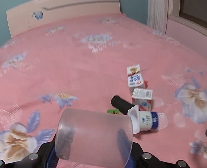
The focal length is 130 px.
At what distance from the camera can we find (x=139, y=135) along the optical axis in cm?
27.6

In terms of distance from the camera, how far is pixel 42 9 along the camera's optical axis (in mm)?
1468

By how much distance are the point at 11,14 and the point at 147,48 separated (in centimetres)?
197.4

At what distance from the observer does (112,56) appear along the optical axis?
0.606m

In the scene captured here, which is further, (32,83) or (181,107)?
(32,83)

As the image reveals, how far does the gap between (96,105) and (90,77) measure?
147 mm

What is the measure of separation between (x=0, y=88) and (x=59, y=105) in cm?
38.4

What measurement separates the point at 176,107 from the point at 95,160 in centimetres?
34.6

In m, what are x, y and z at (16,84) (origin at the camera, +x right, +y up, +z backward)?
(-0.390, 0.013, -0.466)

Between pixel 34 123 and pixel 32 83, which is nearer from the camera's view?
pixel 34 123

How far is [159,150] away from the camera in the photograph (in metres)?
0.236

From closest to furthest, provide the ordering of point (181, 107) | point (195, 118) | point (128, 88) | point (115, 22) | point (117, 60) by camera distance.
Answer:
1. point (195, 118)
2. point (181, 107)
3. point (128, 88)
4. point (117, 60)
5. point (115, 22)

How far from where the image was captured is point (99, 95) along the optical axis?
39.1cm

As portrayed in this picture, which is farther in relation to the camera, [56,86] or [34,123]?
[56,86]

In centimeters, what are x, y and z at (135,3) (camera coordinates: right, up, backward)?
(57.5, 139.1, -178.3)

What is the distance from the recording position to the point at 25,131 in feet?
0.943

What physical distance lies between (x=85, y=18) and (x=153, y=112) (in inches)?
64.11

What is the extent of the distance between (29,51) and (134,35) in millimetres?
792

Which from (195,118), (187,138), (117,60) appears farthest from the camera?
(117,60)

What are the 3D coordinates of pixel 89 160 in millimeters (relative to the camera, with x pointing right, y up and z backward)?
(-9, -57, -81)

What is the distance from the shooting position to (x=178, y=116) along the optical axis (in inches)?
12.10

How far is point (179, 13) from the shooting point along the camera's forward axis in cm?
146.6

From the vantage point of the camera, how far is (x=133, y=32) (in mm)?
935
